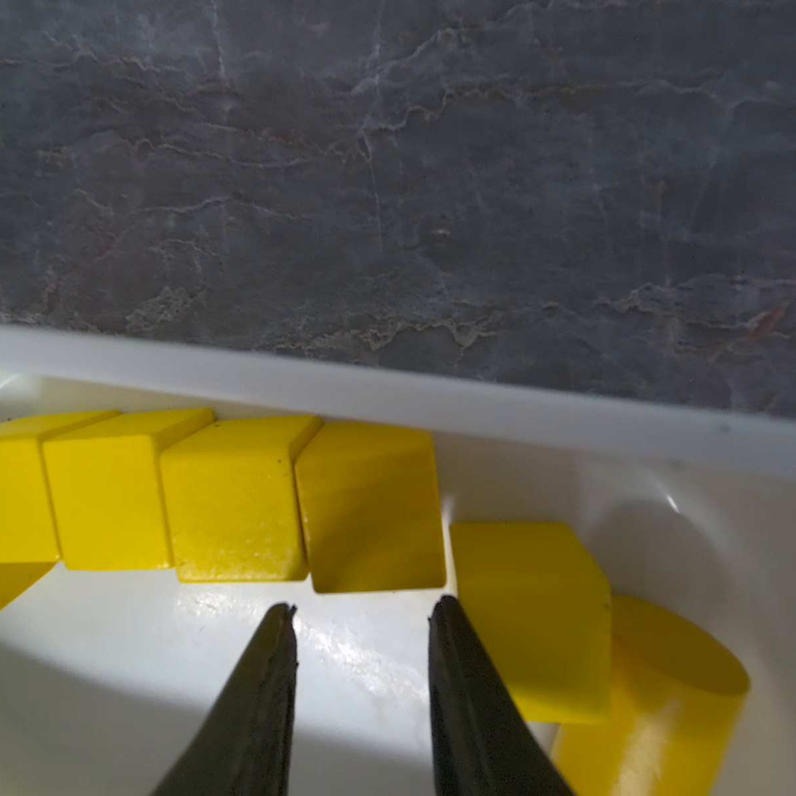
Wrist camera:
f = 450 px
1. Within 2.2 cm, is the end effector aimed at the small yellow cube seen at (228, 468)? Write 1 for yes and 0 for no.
0
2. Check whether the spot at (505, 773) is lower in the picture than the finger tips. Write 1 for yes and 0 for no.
1
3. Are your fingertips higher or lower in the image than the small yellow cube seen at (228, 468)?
lower
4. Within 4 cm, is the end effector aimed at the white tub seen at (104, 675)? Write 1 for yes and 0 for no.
0
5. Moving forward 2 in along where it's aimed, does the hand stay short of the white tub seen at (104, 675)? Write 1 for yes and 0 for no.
0
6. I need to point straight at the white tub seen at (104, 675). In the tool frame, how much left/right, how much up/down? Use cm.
8.4 cm left, 5.7 cm down
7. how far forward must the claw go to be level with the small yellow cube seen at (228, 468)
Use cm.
around 1.8 cm
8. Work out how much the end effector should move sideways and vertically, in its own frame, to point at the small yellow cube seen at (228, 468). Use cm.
2.9 cm left, 2.8 cm up
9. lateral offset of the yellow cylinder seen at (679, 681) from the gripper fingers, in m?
0.069 m right
